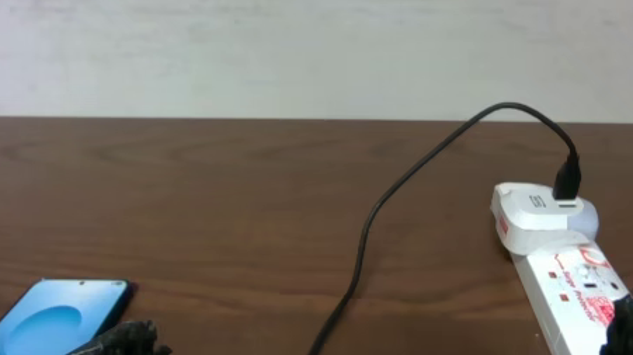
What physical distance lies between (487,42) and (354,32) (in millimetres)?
165

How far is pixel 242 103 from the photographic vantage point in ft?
2.056

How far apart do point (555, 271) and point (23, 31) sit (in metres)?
0.667

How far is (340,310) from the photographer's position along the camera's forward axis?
12.68 inches

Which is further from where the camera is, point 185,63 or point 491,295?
point 185,63

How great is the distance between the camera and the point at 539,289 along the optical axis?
0.298 metres

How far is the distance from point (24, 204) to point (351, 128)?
0.363m

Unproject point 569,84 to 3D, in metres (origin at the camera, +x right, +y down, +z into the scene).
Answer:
(0.327, -0.120, 0.558)

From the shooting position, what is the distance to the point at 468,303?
1.048 ft

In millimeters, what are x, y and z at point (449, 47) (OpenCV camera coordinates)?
(167, -162, 556)

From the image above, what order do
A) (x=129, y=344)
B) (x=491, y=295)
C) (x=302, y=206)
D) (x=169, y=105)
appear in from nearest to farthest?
(x=129, y=344) < (x=491, y=295) < (x=302, y=206) < (x=169, y=105)

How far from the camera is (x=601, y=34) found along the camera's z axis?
524mm

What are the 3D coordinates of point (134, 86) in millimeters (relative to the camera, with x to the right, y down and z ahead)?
(-239, -120, 633)

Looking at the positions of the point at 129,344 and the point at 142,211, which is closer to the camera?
the point at 129,344

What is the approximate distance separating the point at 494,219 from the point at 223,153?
31.4cm

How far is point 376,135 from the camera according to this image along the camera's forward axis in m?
0.575

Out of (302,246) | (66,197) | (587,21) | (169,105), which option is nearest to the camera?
(302,246)

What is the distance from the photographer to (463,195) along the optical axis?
444 millimetres

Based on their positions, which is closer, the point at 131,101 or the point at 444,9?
the point at 444,9

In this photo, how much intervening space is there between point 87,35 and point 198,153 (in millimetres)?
219

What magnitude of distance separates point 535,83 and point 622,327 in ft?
1.811

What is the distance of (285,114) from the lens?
627mm

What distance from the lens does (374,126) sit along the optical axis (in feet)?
1.957
